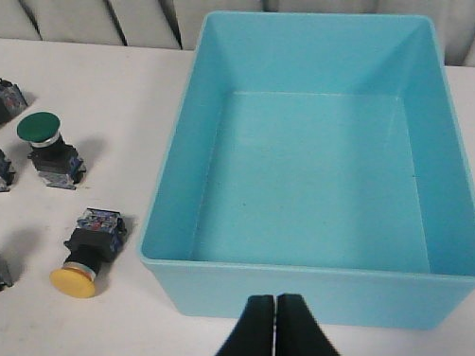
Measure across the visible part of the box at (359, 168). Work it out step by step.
Actual span ≈ 23.3 cm
Endpoints: (166, 158), (469, 175)
Apparent span = √((469 - 166)² + (175 - 158)²) = 303 px
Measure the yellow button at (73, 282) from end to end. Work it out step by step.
Actual span ≈ 3.6 cm
Endpoints: (50, 277), (94, 288)
Apparent span = √((94 - 50)² + (288 - 277)²) = 45 px
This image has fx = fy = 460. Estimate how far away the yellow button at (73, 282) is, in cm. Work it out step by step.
Distance from the camera = focal length × actual span / apparent span = 460 × 3.6 / 45 = 36.8 cm
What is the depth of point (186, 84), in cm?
42.0
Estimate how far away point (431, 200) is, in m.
0.422
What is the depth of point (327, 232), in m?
0.441
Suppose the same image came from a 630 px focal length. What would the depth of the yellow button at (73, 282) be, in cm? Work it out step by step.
Distance from the camera = focal length × actual span / apparent span = 630 × 3.6 / 45 = 50.4 cm
